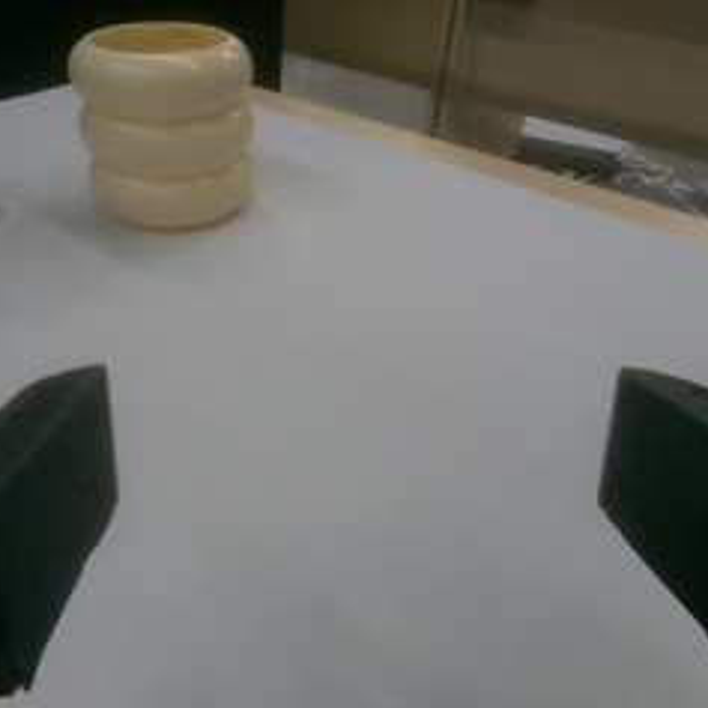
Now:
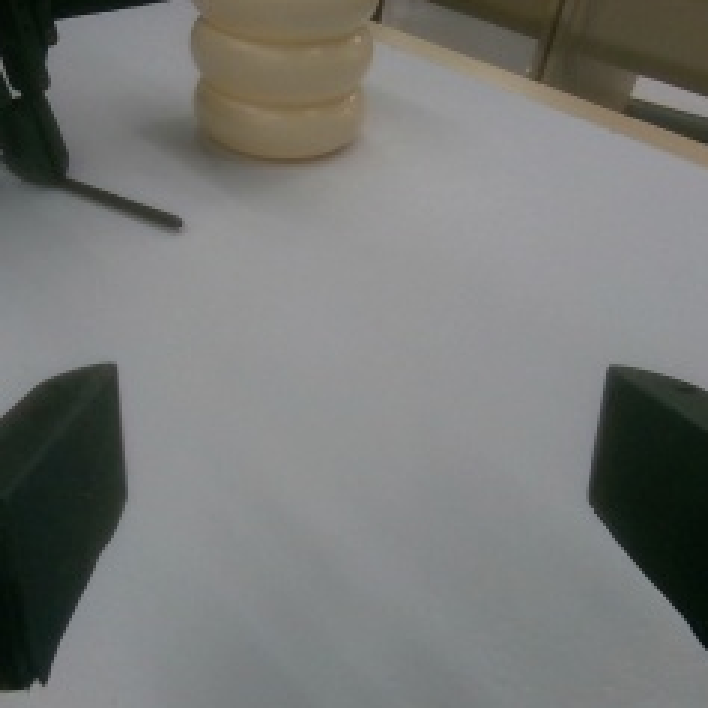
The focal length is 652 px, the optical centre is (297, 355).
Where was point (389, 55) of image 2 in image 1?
[276, 120]
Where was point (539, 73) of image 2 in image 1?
[434, 123]
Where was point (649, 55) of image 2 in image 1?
[530, 98]
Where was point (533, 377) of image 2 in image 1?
[423, 409]
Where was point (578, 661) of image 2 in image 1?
[476, 670]
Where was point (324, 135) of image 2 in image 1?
[216, 202]
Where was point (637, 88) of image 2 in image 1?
[526, 127]
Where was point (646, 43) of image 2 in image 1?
[526, 87]
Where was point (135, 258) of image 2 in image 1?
[39, 336]
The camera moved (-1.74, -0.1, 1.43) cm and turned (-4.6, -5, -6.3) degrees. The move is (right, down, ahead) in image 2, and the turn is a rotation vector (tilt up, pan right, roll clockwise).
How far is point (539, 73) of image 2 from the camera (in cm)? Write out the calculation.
In image 1: (434, 123)
Lens distortion: small
Corrected for the turn = (434, 123) rotated by (4.6, 5, 6.3) degrees = (529, 76)
Shift in x = 529 − 539 = -10 px
Pixels from centre = 529 − 297 = 232 px
Depth = (focal length × move right − pixels from centre × move ahead) ÷ shift = (652 × (-1.74) − 232 × 1.43) ÷ (-10) = (-1134.48 − 331.76) ÷ (-10) = -1466.24 ÷ (-10) = 146.6 cm
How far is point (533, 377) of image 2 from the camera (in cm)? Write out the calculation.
In image 1: (423, 409)
Lens distortion: small
Corrected for the turn = (423, 409) rotated by (4.6, 5, 6.3) degrees = (478, 374)
Shift in x = 478 − 533 = -55 px
Pixels from centre = 478 − 297 = 181 px
Depth = (focal length × move right − pixels from centre × move ahead) ÷ shift = (652 × (-1.74) − 181 × 1.43) ÷ (-55) = (-1134.48 − 258.83) ÷ (-55) = -1393.31 ÷ (-55) = 25.3 cm
